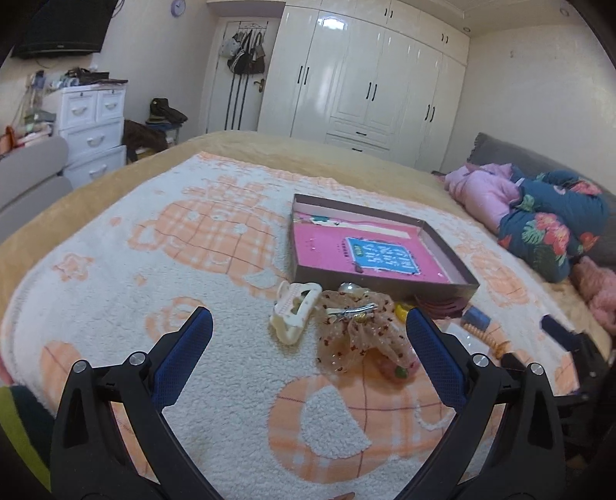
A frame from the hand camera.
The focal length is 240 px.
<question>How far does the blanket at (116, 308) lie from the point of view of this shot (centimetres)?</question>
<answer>17.6</answer>
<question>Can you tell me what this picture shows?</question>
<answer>A gripper is held over a bed with a patterned cover, where hair accessories lie beside a shallow open box, with white wardrobes and a chest of drawers in the background.</answer>
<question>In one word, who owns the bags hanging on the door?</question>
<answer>Unknown</answer>
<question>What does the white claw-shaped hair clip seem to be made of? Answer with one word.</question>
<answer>Plastic</answer>
